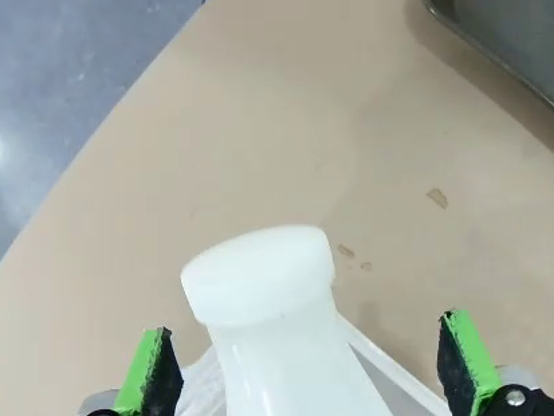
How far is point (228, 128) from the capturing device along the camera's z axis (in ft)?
0.921

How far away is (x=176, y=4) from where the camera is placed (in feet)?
3.948

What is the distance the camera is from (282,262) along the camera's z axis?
152 mm

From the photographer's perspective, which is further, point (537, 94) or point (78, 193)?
point (78, 193)

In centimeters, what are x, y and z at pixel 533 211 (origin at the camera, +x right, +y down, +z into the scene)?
(14.3, 0.2, 24.5)

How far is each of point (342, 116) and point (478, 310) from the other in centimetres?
13.2

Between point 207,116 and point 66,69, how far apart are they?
1.183m

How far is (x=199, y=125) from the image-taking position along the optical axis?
28.4cm

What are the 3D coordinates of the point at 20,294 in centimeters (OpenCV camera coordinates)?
(-17.7, 6.0, 30.0)

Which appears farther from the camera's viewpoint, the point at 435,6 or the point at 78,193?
the point at 78,193

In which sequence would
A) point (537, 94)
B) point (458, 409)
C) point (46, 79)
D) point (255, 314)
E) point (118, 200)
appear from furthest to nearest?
point (46, 79) → point (118, 200) → point (537, 94) → point (255, 314) → point (458, 409)

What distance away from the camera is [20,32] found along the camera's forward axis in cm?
132.2

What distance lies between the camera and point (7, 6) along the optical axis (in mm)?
1349

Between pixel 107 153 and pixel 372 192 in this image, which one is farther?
pixel 107 153

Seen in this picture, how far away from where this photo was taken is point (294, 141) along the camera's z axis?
273mm

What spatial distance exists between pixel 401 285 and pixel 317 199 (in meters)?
0.066

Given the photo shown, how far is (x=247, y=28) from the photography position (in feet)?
0.931

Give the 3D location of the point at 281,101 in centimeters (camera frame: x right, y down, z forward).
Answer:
(0.2, -6.2, 27.6)

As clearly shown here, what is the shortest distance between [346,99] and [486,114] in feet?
0.265

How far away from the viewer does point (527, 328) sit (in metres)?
0.240

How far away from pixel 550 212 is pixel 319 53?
0.162 meters

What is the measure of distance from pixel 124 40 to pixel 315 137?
1133mm

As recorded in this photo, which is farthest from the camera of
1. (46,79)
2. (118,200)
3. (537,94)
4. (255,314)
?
(46,79)
